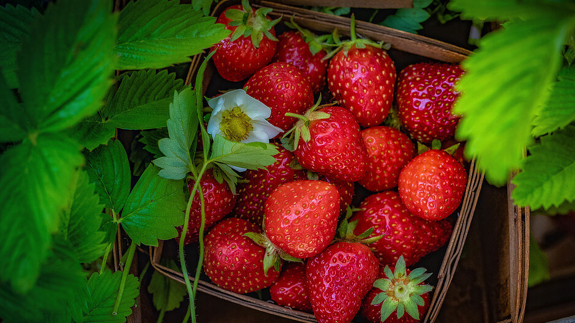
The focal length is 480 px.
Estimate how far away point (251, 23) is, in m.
0.216
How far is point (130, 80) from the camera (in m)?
0.188
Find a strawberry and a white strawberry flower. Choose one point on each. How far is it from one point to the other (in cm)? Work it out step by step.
Strawberry: at (363, 79), depth ≈ 21.5 cm
White strawberry flower: at (240, 118), depth ≈ 20.7 cm
Gap across the image ≈ 5.6 cm
Depth gap = 21.5 - 20.7 = 0.8 cm
Straight-line distance = √(gap across the image² + depth gap²) = √(5.6² + 0.8²) = 5.7 cm
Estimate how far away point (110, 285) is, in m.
0.188
